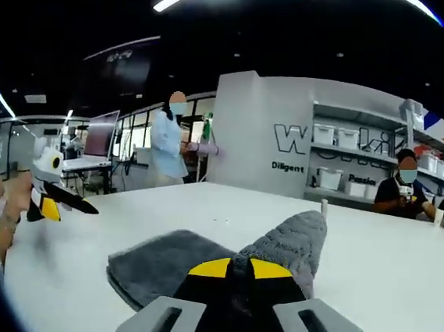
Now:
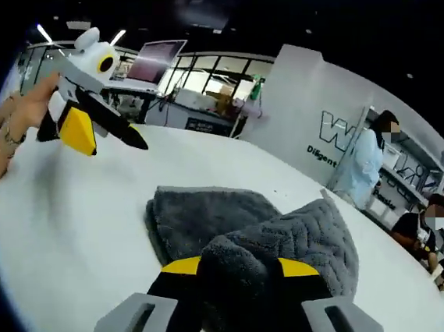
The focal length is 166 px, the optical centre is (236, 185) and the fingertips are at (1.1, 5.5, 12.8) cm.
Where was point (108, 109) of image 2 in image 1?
[67, 191]
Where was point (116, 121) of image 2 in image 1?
[74, 199]
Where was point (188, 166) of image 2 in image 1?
[136, 222]
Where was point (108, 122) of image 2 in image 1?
[70, 200]
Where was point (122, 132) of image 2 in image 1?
[81, 206]
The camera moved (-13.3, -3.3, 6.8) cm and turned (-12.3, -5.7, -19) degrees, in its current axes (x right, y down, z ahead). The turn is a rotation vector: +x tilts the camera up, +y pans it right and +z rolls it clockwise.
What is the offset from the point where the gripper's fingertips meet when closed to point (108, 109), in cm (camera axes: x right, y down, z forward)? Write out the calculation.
In image 1: (67, 191)
Lens distortion: too large to triangulate
Depth ≈ 16.4 cm
Right of the camera ≈ -18.0 cm
Down from the camera ≈ -10.7 cm
Offset = (right, down, depth) - fingertips = (-18.0, -10.7, 16.4) - (1.1, 5.5, 12.8) = (-19.1, -16.2, 3.6) cm
Is that point where the fingertips would close? no
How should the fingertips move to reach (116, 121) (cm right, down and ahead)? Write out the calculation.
In image 1: (74, 199)
Lens distortion: too large to triangulate
Depth ≈ 17.7 cm
Right of the camera ≈ -17.0 cm
Down from the camera ≈ -9.1 cm
Offset = (right, down, depth) - fingertips = (-17.0, -9.1, 17.7) - (1.1, 5.5, 12.8) = (-18.1, -14.6, 4.9) cm
Is that point where the fingertips would close? no
